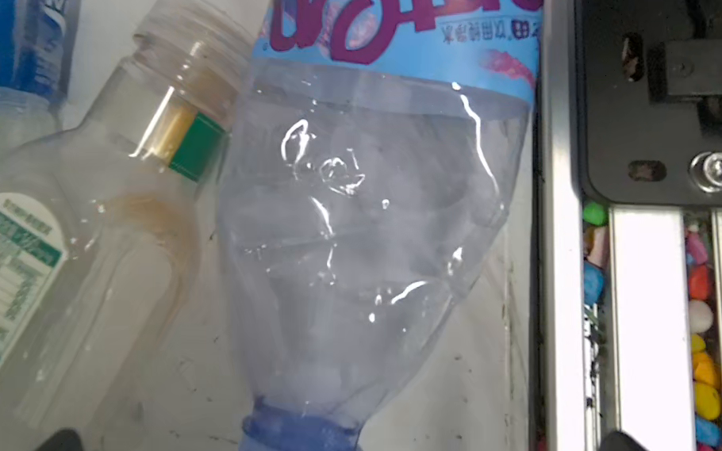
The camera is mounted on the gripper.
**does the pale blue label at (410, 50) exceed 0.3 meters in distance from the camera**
no

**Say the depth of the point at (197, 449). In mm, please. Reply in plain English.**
In this image, the depth of the point at (197, 449) is roughly 192 millimeters.

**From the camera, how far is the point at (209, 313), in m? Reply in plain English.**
From the lens, the point at (209, 313) is about 0.194 meters away.

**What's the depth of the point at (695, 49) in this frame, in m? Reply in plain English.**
The distance from the camera to the point at (695, 49) is 0.158 meters.

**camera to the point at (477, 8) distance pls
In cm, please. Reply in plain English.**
The estimated depth of the point at (477, 8) from the camera is 13.2 centimeters.

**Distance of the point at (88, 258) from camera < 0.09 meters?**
no

